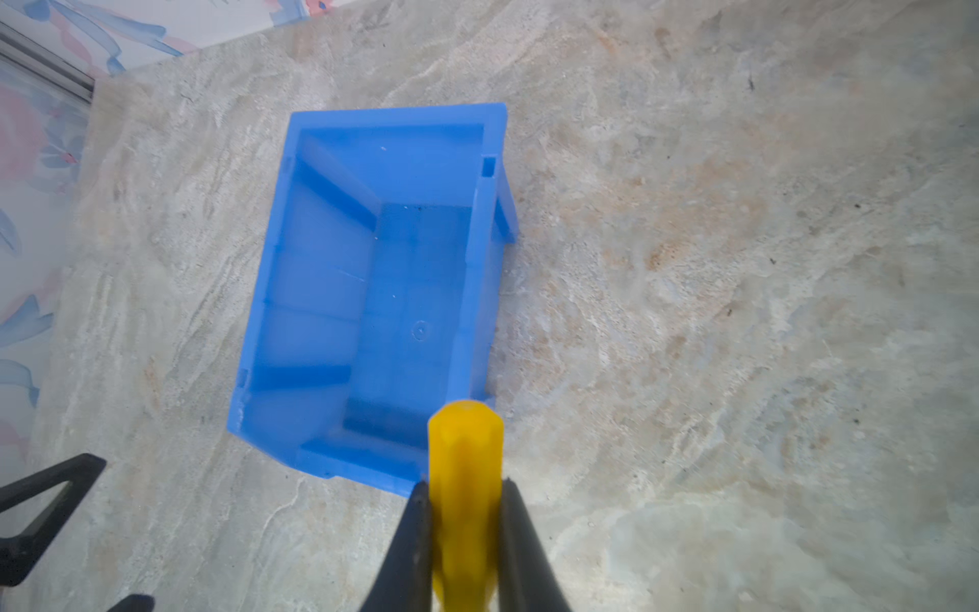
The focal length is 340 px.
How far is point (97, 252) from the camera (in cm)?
45.0
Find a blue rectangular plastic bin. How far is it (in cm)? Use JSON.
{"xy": [392, 222], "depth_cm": 33.5}
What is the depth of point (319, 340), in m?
0.284
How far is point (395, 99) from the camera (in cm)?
35.3
